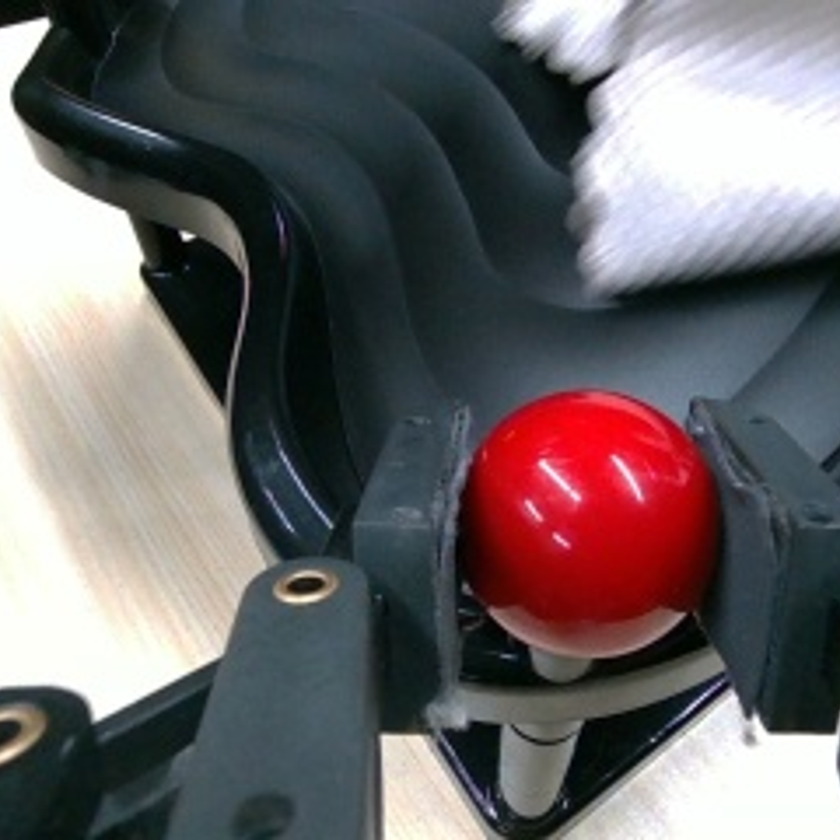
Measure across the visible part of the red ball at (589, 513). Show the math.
True span ≈ 3.0 cm
Edges: (589, 390), (589, 656)
Apparent span = 656 - 390 = 266 px
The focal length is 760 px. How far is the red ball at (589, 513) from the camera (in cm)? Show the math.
Depth = focal length * true span / apparent span = 760 * 3.0 / 266 = 8.6 cm
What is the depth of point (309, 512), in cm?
10.7
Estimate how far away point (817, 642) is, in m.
0.071
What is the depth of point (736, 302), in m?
0.153
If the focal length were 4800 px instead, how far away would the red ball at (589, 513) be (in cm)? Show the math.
Depth = focal length * true span / apparent span = 4800 * 3.0 / 266 = 54.1 cm
